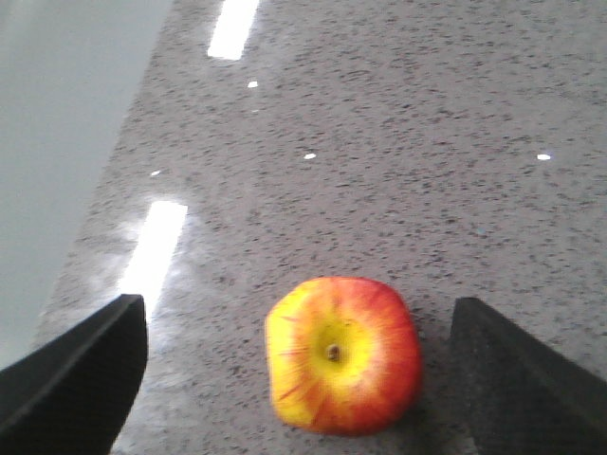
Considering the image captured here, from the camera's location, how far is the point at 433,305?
251 mm

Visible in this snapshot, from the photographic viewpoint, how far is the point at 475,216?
267 millimetres

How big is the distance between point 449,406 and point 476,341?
0.492 feet

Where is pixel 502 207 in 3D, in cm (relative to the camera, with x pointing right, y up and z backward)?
(11.4, 0.3, -26.8)

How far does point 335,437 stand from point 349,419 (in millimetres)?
63

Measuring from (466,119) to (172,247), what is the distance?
0.641ft

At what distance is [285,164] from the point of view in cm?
29.2

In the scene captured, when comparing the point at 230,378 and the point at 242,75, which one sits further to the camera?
the point at 242,75

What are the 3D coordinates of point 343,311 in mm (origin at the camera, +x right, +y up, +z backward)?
(17, -41, -193)

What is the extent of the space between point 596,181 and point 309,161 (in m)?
0.164

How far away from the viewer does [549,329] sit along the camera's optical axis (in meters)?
0.241

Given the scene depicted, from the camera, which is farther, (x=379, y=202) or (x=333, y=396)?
(x=379, y=202)

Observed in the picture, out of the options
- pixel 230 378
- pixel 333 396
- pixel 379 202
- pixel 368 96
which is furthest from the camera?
pixel 368 96

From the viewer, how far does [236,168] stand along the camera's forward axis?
29.5 cm

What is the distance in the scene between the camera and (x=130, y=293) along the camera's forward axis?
0.826ft

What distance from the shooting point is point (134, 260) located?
278 mm

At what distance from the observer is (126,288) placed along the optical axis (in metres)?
0.271

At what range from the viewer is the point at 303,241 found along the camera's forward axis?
0.892ft

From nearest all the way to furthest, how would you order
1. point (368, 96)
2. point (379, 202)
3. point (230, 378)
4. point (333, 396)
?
point (333, 396), point (230, 378), point (379, 202), point (368, 96)

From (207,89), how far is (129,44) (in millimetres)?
75

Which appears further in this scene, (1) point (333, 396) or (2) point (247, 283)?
(2) point (247, 283)

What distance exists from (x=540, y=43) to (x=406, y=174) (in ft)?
0.425

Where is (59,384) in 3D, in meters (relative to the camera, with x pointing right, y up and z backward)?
(-0.040, -0.028, -0.077)
